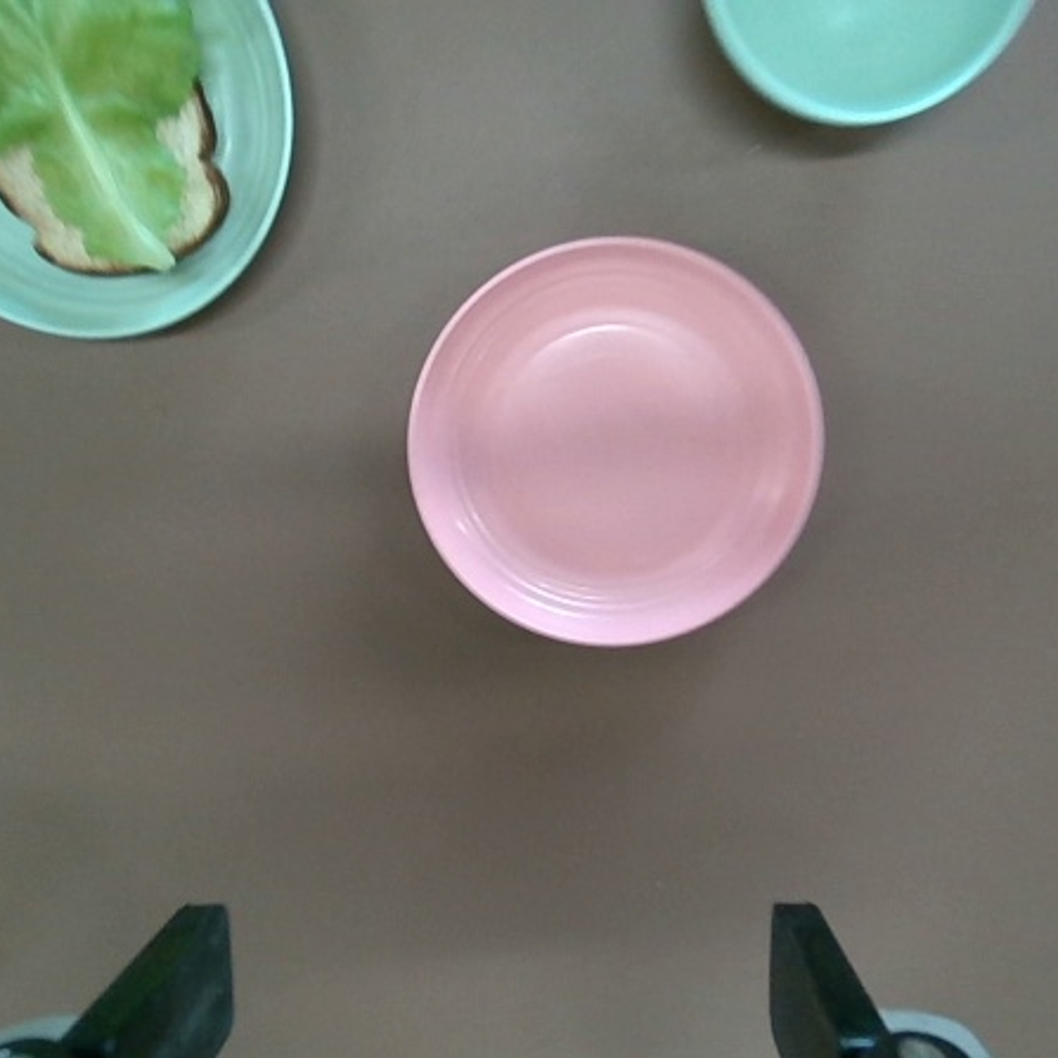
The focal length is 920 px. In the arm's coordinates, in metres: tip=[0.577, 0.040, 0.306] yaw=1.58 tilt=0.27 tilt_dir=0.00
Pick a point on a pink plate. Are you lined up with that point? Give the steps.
Pink plate: pixel (614, 436)
Spot straight below the gripper: (540, 483)
Offset right in the image ~ 0.037 m
Offset up in the image ~ 0.023 m
Image right, in the arm's axes = (cos(yaw), sin(yaw)) = (cos(1.58), sin(1.58)) = (-0.009, 1.000)
Image up, in the arm's axes = (-sin(yaw), cos(yaw)) = (-1.000, -0.009)
Move = offset right * image right + offset up * image up = 0.037 * (-0.009, 1.000) + 0.023 * (-1.000, -0.009) = (-0.023, 0.037) m
Target = tip + move = (0.577, 0.040) + (-0.023, 0.037) = (0.554, 0.077) m
Distance to move = sqrt((-0.023)**2 + 0.037**2) = 0.044 m
Lined up (within 0.02 m)? 0.044 >= 0.02, so no
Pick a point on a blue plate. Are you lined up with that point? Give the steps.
Blue plate: pixel (834, 60)
Spot straight below the gripper: (540, 483)
Offset right in the image ~ 0.134 m
Offset up in the image ~ 0.188 m
Image right, in the arm's axes = (cos(yaw), sin(yaw)) = (cos(1.58), sin(1.58)) = (-0.009, 1.000)
Image up, in the arm's axes = (-sin(yaw), cos(yaw)) = (-1.000, -0.009)
Move = offset right * image right + offset up * image up = 0.134 * (-0.009, 1.000) + 0.188 * (-1.000, -0.009) = (-0.189, 0.132) m
Target = tip + move = (0.577, 0.040) + (-0.189, 0.132) = (0.388, 0.172) m
Distance to move = sqrt((-0.189)**2 + 0.132**2) = 0.231 m
Lined up (within 0.02 m)? 0.231 >= 0.02, so no
